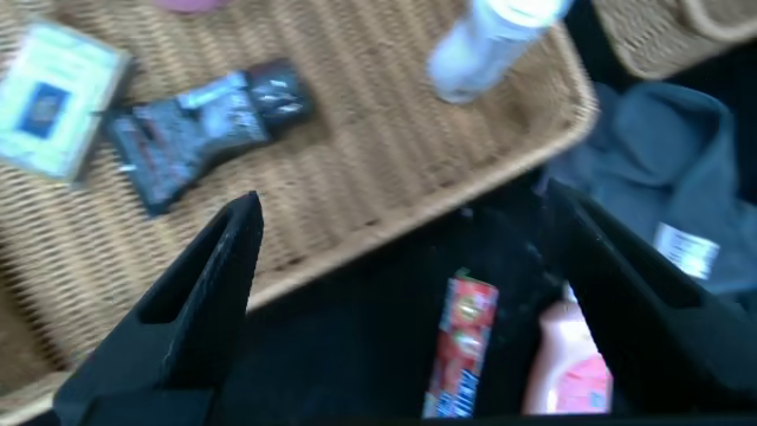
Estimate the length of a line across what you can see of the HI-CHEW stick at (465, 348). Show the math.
Real size ≈ 3.3 cm
Edge pixels: (438, 343), (484, 353)
Size in pixels = √((484 − 438)² + (353 − 343)²) = 47 px
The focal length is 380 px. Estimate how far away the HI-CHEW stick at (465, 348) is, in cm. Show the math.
Depth = focal length × real size ÷ size in pixels = 380 × 3.3 ÷ 47 = 26.7 cm
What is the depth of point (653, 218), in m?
0.26
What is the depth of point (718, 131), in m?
0.23
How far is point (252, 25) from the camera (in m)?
0.28
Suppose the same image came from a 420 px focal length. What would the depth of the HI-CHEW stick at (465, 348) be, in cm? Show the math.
Depth = focal length × real size ÷ size in pixels = 420 × 3.3 ÷ 47 = 29.5 cm
